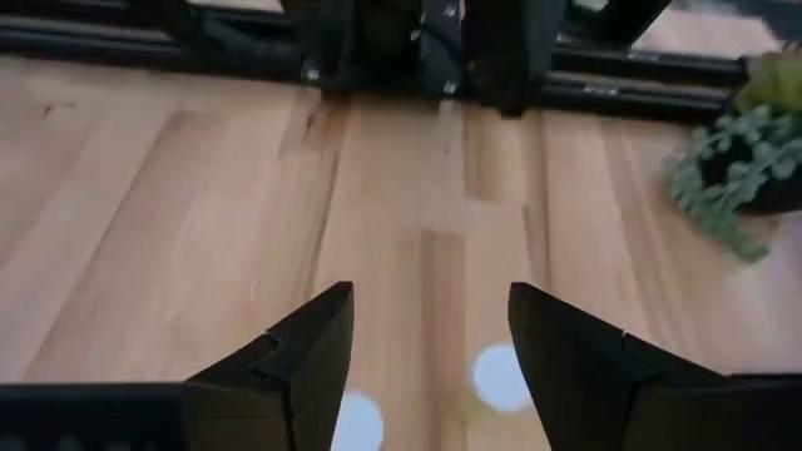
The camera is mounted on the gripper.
Q1. What distance is the white round cap seen at 503,375 from the robot's fingertips? Roughly is fine.
A1. The Euclidean distance from the gripper fingertips to the white round cap seen at 503,375 is 3 inches.

